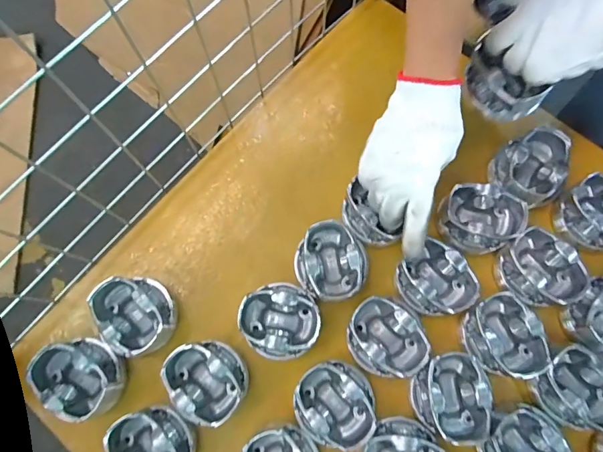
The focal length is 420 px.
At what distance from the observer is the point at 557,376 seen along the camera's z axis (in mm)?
448

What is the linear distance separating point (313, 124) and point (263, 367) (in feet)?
0.988

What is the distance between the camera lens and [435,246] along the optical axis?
17.36 inches

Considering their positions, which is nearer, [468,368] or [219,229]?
[468,368]

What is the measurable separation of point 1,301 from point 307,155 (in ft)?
2.069

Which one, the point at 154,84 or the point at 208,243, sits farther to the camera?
the point at 154,84

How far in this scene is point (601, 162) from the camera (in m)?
0.516

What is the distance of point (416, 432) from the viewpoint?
411 mm

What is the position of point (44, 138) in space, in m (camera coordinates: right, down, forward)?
(-0.510, -0.173, 0.838)

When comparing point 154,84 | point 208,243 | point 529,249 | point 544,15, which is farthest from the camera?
point 154,84

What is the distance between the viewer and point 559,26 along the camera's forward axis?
34.8cm

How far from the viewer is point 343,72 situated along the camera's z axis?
1.794 feet

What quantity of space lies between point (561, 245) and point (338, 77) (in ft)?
1.065

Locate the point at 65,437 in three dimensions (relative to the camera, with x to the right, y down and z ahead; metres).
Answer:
(-0.248, 0.222, 0.444)

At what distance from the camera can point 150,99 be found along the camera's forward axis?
85.5 cm

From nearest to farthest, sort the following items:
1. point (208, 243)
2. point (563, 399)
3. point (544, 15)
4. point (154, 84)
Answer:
point (544, 15)
point (563, 399)
point (208, 243)
point (154, 84)

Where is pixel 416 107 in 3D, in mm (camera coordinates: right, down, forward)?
(108, -110, 394)

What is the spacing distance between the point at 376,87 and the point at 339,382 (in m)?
0.370

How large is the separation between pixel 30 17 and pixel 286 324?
2.763 ft

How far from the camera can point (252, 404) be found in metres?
0.451

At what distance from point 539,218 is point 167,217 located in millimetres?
439

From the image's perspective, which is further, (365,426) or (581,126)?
(581,126)

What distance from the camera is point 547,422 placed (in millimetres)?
393
